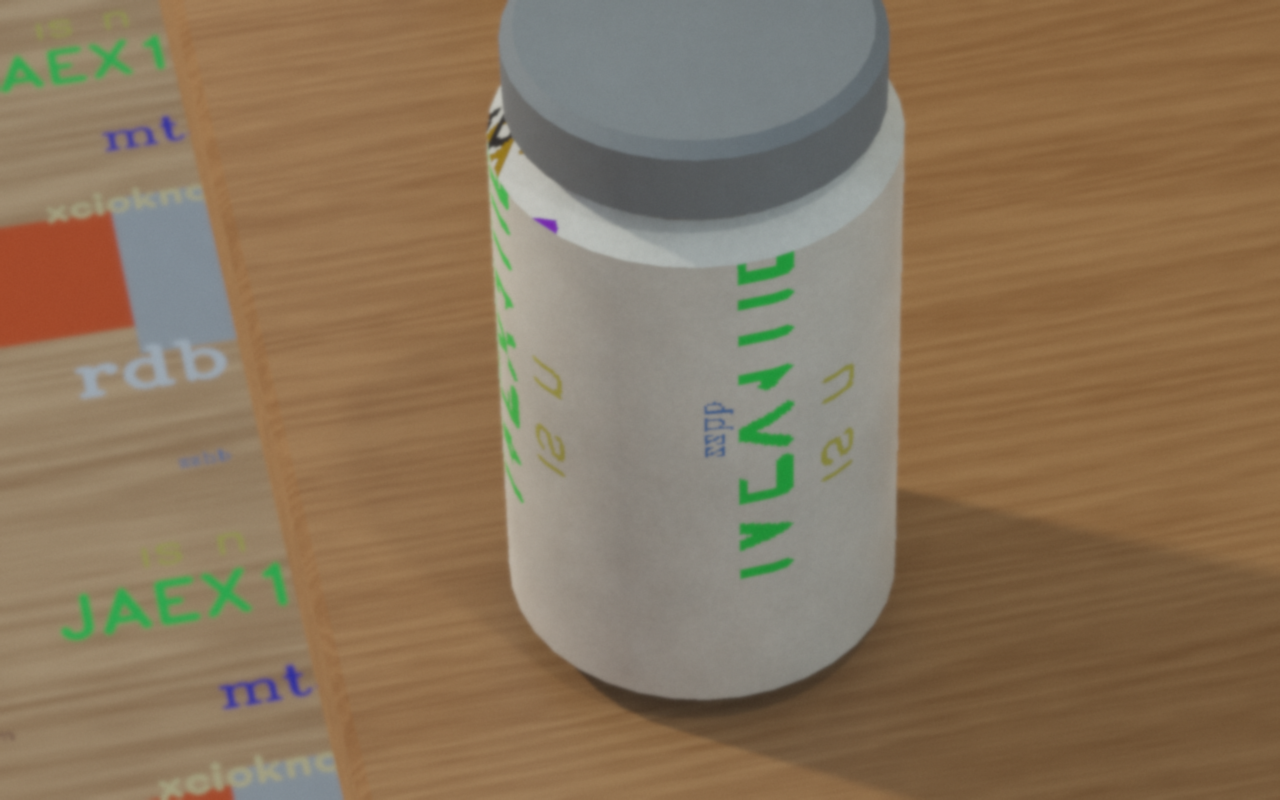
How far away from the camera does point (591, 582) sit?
0.753 meters

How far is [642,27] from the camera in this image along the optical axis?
710mm

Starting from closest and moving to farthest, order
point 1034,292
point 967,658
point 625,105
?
point 625,105
point 967,658
point 1034,292

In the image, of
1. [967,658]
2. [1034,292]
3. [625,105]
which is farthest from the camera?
[1034,292]

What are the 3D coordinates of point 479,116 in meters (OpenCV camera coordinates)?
(-0.029, -0.050, 0.876)

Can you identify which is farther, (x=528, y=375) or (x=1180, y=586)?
(x=1180, y=586)

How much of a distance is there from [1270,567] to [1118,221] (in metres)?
0.086

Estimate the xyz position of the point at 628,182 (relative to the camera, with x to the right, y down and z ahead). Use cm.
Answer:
(-0.2, -3.1, 69.6)

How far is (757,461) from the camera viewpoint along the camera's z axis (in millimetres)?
730

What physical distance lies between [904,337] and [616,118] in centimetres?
14.8

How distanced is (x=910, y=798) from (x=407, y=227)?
157 millimetres

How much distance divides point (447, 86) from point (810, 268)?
0.187m

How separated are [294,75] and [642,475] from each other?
179 millimetres

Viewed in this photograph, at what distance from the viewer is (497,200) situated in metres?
0.721

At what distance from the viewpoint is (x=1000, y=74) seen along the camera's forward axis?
88.1cm

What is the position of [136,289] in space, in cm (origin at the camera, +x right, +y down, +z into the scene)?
(-21.2, -4.7, 207.6)

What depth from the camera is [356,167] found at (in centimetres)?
86.6

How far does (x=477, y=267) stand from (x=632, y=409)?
12.9cm

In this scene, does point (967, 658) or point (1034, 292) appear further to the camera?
point (1034, 292)

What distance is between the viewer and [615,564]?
2.452 feet

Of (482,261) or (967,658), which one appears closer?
(967,658)

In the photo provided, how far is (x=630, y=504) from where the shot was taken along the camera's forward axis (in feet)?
2.418

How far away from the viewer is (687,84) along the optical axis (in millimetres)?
700
